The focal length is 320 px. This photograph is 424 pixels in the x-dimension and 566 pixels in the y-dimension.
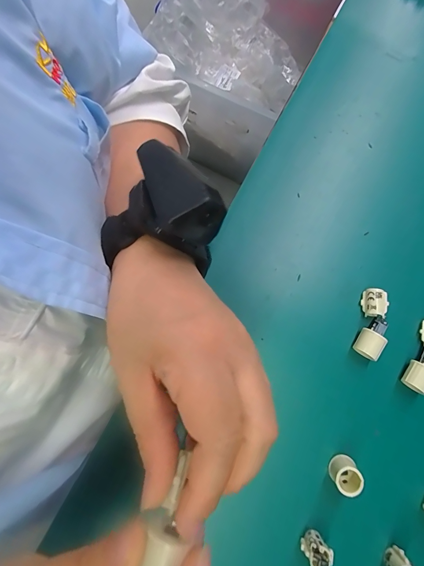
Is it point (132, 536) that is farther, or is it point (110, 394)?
point (110, 394)

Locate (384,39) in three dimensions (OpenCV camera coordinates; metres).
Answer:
(0.189, -0.266, 0.315)

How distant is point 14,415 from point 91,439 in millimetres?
95

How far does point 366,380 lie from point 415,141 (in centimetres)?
24.0

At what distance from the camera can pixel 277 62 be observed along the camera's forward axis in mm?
674

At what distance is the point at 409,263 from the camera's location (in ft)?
0.891

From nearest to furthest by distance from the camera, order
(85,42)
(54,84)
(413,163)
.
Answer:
(54,84) → (85,42) → (413,163)

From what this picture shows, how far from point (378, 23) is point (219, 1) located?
2.105 ft

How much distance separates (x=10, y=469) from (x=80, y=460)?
2.09 inches

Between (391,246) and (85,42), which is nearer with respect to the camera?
(85,42)

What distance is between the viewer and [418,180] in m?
0.290

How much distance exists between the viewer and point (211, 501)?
127 millimetres

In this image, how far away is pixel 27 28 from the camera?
15.0cm

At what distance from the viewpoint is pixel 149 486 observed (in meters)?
0.141

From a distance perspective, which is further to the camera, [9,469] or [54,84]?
[9,469]

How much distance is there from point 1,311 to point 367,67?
0.394 metres

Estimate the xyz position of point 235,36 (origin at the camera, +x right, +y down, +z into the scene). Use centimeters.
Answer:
(6.8, -69.2, 83.9)

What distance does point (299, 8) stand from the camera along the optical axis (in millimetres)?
1090

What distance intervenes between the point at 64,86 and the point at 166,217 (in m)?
0.097

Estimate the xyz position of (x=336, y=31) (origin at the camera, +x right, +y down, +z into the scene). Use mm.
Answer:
(139, -281, 326)

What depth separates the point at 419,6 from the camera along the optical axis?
0.326m

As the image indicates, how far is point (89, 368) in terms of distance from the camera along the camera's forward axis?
0.774 feet

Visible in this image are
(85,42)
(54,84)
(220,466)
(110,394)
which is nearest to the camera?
(220,466)
